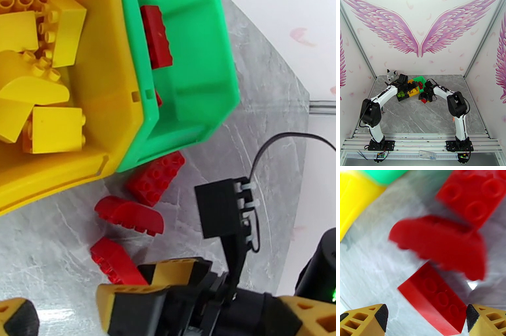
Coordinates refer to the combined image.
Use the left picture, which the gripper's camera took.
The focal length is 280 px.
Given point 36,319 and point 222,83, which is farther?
point 222,83

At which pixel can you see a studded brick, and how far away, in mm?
(156,178), 264 mm

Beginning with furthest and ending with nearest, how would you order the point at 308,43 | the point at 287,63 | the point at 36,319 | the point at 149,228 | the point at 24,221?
the point at 287,63, the point at 308,43, the point at 149,228, the point at 24,221, the point at 36,319

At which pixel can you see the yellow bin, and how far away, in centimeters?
(57, 171), 17.4 centimeters

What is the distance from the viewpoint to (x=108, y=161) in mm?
200

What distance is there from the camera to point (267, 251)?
1.716 ft

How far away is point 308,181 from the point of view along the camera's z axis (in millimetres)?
680

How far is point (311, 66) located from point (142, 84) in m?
0.502

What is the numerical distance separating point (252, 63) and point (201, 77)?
0.203 m

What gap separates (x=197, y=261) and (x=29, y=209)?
0.164 metres

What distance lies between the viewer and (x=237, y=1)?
14.69 inches

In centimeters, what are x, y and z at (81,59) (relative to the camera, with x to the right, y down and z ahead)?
(-6.5, -8.3, 19.0)

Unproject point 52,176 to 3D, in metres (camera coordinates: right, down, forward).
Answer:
(-0.076, 0.005, 0.172)

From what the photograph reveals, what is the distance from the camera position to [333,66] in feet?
1.555

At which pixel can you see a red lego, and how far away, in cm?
(156,36), 23.6 cm

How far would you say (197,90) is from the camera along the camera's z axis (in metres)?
0.278

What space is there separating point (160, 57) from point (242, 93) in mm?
202

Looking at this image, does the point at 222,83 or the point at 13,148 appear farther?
the point at 222,83

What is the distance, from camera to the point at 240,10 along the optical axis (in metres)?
0.396

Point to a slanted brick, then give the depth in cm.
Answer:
[116, 261], 23.5 cm

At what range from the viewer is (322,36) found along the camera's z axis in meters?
0.392

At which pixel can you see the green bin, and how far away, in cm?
(195, 85), 27.7 cm
